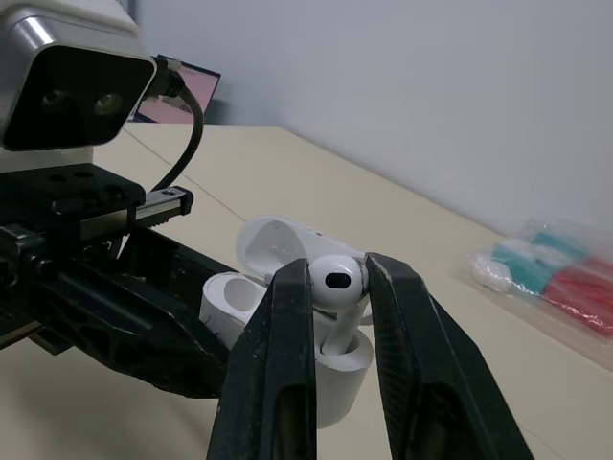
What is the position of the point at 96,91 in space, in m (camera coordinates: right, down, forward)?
(-0.063, -0.041, 0.109)

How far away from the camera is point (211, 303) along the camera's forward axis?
104mm

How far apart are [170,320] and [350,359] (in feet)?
0.158

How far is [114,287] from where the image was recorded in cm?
10.3

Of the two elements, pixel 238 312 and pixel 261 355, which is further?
pixel 238 312

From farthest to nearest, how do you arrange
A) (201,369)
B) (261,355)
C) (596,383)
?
1. (596,383)
2. (201,369)
3. (261,355)

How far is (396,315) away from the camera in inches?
2.80

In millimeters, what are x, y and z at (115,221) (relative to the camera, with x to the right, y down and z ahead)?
(-66, -4, 127)

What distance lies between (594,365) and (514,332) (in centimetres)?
7.9

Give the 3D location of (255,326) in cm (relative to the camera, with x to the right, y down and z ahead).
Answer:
(-1.0, 1.8, 7.1)

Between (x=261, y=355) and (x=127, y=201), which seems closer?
(x=261, y=355)

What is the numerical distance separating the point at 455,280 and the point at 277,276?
0.417m

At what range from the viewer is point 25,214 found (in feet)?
0.348

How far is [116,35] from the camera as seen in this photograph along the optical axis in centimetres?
10.6

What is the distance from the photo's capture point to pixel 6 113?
0.313 ft

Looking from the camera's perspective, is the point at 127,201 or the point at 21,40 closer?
the point at 21,40

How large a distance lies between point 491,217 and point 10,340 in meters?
0.709

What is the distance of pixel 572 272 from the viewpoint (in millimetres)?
495

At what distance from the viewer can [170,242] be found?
0.447ft

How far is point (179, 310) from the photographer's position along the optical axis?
99 millimetres

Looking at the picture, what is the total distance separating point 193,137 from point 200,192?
0.310 metres

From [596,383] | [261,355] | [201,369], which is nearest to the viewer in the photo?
[261,355]

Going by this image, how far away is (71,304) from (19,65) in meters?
0.060
